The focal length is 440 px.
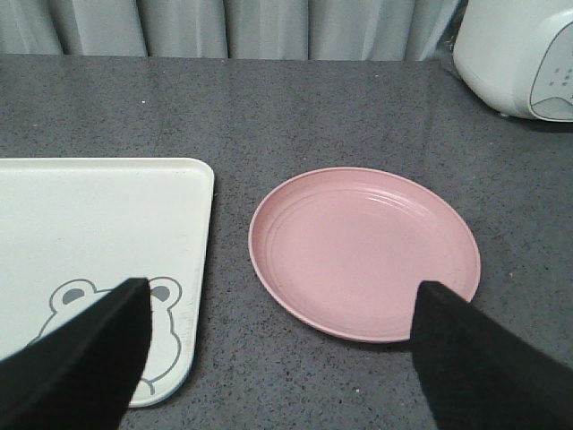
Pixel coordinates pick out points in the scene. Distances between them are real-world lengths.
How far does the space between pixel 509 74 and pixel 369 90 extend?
0.603 feet

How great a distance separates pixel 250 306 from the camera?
36.7 cm

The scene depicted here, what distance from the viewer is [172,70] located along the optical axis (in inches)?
26.65

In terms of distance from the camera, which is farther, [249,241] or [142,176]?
[142,176]

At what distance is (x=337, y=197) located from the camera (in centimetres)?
45.4

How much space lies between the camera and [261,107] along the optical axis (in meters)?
0.603

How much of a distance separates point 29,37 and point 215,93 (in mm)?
314

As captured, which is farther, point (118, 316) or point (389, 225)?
point (389, 225)

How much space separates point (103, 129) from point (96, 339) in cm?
51.9

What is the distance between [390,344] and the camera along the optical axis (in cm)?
34.6

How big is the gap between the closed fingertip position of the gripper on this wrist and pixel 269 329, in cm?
24.3

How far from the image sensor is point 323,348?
0.343 meters

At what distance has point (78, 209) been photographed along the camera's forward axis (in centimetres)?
44.2

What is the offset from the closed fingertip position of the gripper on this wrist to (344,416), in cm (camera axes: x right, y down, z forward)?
(3.9, 11.7, 18.7)

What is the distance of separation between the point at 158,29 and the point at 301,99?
0.261 metres

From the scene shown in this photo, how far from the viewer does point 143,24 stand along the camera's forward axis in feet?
2.244

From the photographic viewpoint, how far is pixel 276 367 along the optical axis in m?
0.330

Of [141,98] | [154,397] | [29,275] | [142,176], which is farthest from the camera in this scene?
[141,98]

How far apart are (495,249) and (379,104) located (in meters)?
0.276

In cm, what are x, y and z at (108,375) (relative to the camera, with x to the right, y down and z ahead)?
(-3.6, 3.5, 9.0)

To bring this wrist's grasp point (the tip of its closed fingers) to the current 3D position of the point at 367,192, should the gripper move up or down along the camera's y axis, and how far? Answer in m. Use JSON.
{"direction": "up", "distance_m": 0.039}

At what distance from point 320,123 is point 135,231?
0.906ft

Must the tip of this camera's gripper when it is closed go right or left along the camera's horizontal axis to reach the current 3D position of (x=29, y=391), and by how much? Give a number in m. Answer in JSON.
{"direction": "left", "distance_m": 0.038}

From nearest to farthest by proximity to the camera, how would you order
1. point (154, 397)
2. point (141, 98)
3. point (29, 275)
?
point (154, 397) → point (29, 275) → point (141, 98)

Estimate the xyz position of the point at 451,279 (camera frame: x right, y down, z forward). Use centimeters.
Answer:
(13.9, 6.6, 37.7)

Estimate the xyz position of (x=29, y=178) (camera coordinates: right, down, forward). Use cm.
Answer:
(-27.2, -2.4, 47.3)

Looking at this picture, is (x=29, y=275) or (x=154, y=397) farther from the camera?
(x=29, y=275)
